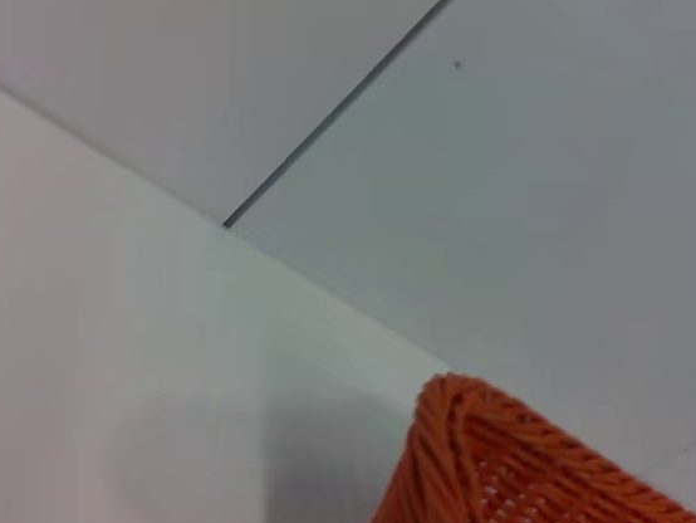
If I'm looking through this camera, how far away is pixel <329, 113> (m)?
0.373 m
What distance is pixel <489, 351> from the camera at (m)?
0.507 m
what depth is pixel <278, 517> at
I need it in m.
0.314 m
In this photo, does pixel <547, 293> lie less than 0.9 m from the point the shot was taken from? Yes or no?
yes
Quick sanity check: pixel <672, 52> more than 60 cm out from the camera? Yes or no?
no
